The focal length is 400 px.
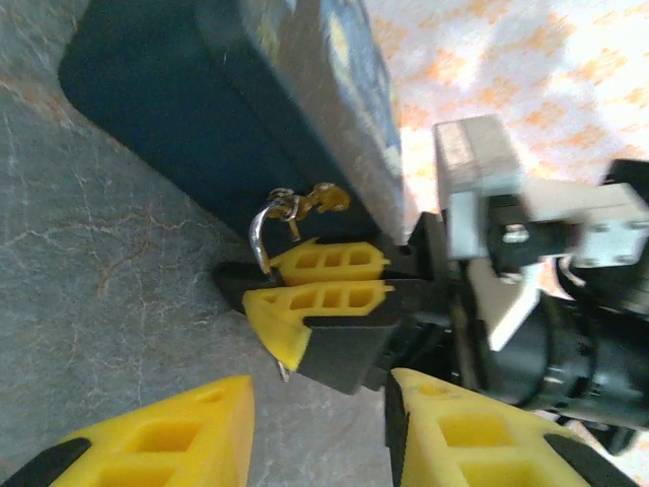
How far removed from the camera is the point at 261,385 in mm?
215

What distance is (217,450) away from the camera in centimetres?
6.2

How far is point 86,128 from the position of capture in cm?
13.8

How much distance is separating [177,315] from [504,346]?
0.139m

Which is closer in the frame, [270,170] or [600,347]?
[270,170]

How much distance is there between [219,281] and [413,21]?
1.399 ft

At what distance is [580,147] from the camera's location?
0.646 m

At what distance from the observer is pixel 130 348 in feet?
0.468

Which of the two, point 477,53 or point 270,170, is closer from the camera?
point 270,170

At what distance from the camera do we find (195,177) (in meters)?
0.164

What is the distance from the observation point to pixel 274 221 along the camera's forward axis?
185 mm

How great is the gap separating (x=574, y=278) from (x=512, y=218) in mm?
104

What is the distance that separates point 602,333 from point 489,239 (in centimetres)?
9.6

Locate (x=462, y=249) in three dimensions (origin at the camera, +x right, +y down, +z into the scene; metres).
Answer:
(0.050, 0.002, 0.140)

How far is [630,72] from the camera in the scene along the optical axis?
51.6cm

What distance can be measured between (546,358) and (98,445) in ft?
0.570

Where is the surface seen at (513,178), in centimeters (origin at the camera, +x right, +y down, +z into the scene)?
(5.9, -2.0, 12.0)

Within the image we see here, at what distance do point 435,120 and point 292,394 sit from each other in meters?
0.497

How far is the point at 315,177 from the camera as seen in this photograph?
6.17 inches

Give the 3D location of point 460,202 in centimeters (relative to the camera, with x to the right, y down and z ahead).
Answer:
(4.5, -1.3, 12.7)

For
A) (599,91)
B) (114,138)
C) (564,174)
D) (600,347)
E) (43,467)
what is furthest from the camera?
(564,174)

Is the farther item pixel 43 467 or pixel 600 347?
pixel 600 347

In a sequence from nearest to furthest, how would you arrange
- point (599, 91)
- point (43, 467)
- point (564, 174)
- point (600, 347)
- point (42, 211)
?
point (43, 467), point (42, 211), point (600, 347), point (599, 91), point (564, 174)
